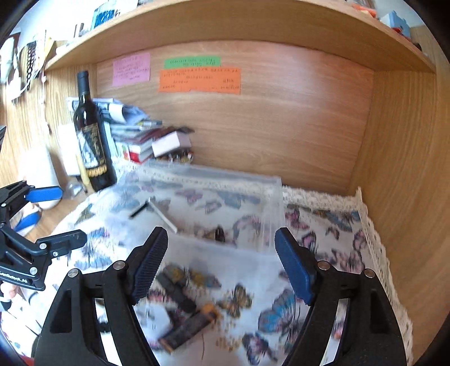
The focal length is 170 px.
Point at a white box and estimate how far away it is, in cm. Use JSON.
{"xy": [171, 142], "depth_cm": 36.9}
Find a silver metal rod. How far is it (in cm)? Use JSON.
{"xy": [163, 217], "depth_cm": 28.4}
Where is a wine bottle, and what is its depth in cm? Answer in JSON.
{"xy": [93, 141], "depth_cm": 28.8}
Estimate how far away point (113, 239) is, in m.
0.24
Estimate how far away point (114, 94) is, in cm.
40.4
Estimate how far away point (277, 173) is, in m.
0.42
